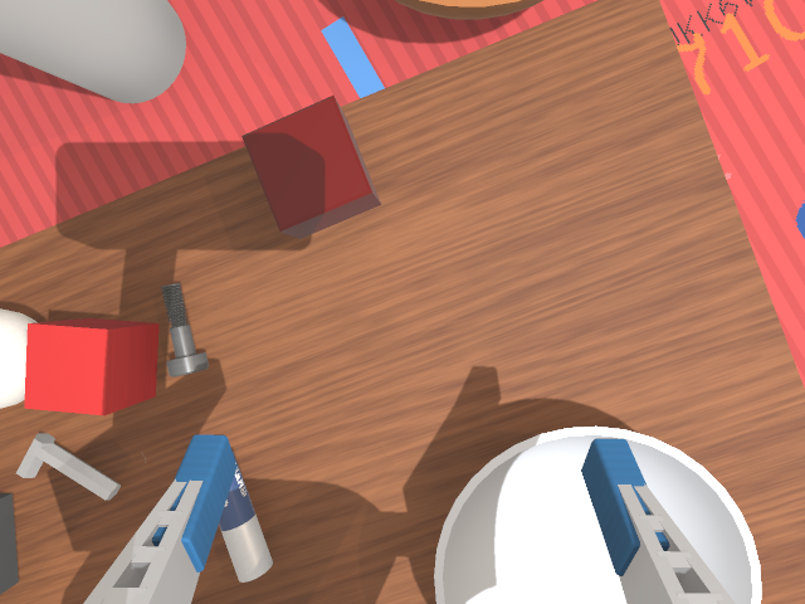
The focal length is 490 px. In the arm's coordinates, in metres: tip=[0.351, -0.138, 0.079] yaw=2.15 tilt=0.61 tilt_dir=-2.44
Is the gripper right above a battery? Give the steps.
Battery: at (244, 532)
Where the gripper would land, going straight down: (421, 393)
Offset right in the image ≈ -0.069 m
Offset up in the image ≈ -0.055 m
Image right, in the arm's axes = (cos(yaw), sin(yaw)) = (cos(2.15), sin(2.15)) = (-0.547, 0.837)
Image up, in the arm's axes = (-sin(yaw), cos(yaw)) = (-0.837, -0.547)
Move = offset right · image right + offset up · image up = -0.069 · (-0.547, 0.837) + (-0.055) · (-0.837, -0.547) = (0.084, -0.028) m
Goal = tip + move = (0.351, -0.138) + (0.084, -0.028) = (0.435, -0.166) m
Distance to move = √(0.084² + (-0.028)²) = 0.089 m
Lined up (within 0.02 m)? 0.089 ≥ 0.02, so no
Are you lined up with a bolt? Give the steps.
Bolt: at (181, 335)
Where the gripper would land, going straight down: (421, 393)
Offset right in the image ≈ -0.097 m
Offset up in the image ≈ 0.023 m
Image right, in the arm's axes = (cos(yaw), sin(yaw)) = (cos(2.15), sin(2.15)) = (-0.547, 0.837)
Image up, in the arm's axes = (-sin(yaw), cos(yaw)) = (-0.837, -0.547)
Move = offset right · image right + offset up · image up = -0.097 · (-0.547, 0.837) + 0.023 · (-0.837, -0.547) = (0.034, -0.094) m
Goal = tip + move = (0.351, -0.138) + (0.034, -0.094) = (0.385, -0.232) m
Distance to move = √(0.034² + (-0.094)²) = 0.100 m
Lined up (within 0.02 m)? 0.100 ≥ 0.02, so no
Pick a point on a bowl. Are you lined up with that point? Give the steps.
Bowl: at (557, 531)
Where the gripper would land, going straight down: (421, 393)
Offset right in the image ≈ 0.055 m
Offset up in the image ≈ -0.053 m
Image right, in the arm's axes = (cos(yaw), sin(yaw)) = (cos(2.15), sin(2.15)) = (-0.547, 0.837)
Image up, in the arm's axes = (-sin(yaw), cos(yaw)) = (-0.837, -0.547)
Move = offset right · image right + offset up · image up = 0.055 · (-0.547, 0.837) + (-0.053) · (-0.837, -0.547) = (0.014, 0.075) m
Goal = tip + move = (0.351, -0.138) + (0.014, 0.075) = (0.365, -0.063) m
Distance to move = √(0.014² + 0.075²) = 0.076 m
Lined up (within 0.02 m)? 0.076 ≥ 0.02, so no
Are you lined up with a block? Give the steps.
Block: at (311, 169)
Where the gripper would land, going straight down: (421, 393)
Offset right in the image ≈ -0.040 m
Offset up in the image ≈ 0.086 m
Image right, in the arm's axes = (cos(yaw), sin(yaw)) = (cos(2.15), sin(2.15)) = (-0.547, 0.837)
Image up, in the arm's axes = (-sin(yaw), cos(yaw)) = (-0.837, -0.547)
Move = offset right · image right + offset up · image up = -0.040 · (-0.547, 0.837) + 0.086 · (-0.837, -0.547) = (-0.050, -0.081) m
Goal = tip + move = (0.351, -0.138) + (-0.050, -0.081) = (0.301, -0.219) m
Distance to move = √((-0.050)² + (-0.081)²) = 0.095 m
Lined up (within 0.02 m)? 0.095 ≥ 0.02, so no
